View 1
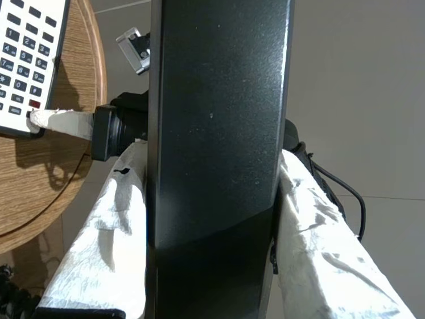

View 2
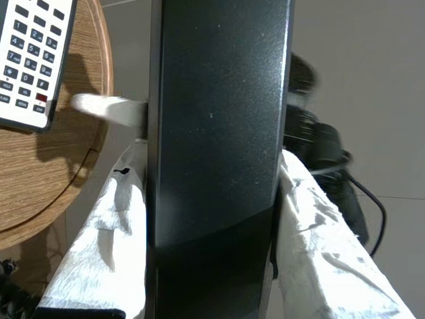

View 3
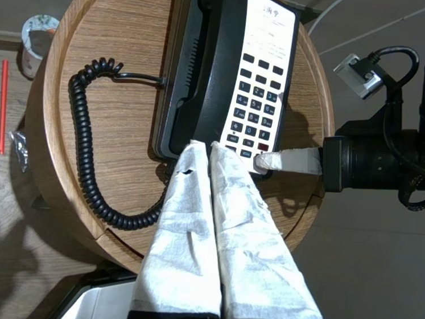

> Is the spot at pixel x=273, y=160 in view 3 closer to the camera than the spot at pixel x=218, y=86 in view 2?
no
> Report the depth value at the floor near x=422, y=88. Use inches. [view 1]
around 31.4 inches
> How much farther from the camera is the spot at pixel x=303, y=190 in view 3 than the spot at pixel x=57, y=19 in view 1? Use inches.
5.0 inches
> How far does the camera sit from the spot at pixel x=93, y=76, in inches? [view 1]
around 21.7 inches
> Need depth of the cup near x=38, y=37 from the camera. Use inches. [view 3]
around 29.9 inches
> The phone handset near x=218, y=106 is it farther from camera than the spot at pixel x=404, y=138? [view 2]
no
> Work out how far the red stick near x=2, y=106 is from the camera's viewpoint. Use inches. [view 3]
around 34.0 inches
